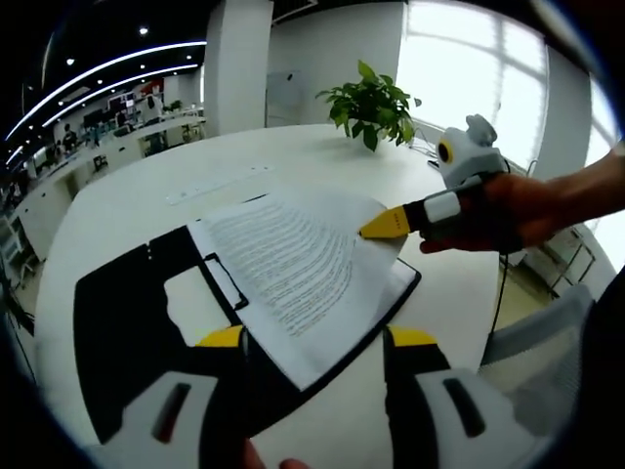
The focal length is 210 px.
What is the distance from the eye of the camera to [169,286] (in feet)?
0.686

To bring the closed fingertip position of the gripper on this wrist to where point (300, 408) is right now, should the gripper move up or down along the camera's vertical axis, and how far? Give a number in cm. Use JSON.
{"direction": "down", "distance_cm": 9.5}

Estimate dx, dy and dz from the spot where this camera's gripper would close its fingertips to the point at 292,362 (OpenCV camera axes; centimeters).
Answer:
(-2.4, 5.7, 4.6)

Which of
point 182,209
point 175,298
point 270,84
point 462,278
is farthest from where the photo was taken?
point 270,84

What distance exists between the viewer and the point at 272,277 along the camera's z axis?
0.779ft

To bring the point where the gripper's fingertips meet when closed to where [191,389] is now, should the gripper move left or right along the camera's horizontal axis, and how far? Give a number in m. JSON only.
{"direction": "left", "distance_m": 0.044}

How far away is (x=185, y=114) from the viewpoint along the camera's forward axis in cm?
355.6

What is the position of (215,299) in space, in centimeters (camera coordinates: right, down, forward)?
(-11.3, 7.4, 20.7)

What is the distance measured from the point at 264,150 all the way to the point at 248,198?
1.172 feet

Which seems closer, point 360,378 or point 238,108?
point 360,378

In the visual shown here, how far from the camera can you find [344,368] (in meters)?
0.167

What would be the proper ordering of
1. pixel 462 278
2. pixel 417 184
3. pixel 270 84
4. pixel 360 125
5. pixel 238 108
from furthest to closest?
pixel 270 84 → pixel 238 108 → pixel 360 125 → pixel 417 184 → pixel 462 278

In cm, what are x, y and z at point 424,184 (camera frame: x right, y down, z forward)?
(34.7, -16.0, 57.5)

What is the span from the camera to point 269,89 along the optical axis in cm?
288.5

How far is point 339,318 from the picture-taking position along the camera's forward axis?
201 millimetres

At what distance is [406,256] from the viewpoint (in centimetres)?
30.2

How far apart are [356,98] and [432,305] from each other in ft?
2.474

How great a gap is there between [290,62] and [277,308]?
3595mm

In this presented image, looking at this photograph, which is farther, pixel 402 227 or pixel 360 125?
pixel 360 125

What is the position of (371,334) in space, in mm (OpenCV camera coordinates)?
(61, 108, 198)

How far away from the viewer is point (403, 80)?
1.708 meters

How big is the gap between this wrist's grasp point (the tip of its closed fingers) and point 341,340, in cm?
8.3

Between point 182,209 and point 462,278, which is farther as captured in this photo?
point 182,209

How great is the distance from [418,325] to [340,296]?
0.104 m

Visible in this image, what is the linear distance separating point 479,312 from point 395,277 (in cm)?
15.7

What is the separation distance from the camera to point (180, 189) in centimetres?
41.7

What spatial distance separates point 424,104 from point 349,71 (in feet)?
3.414
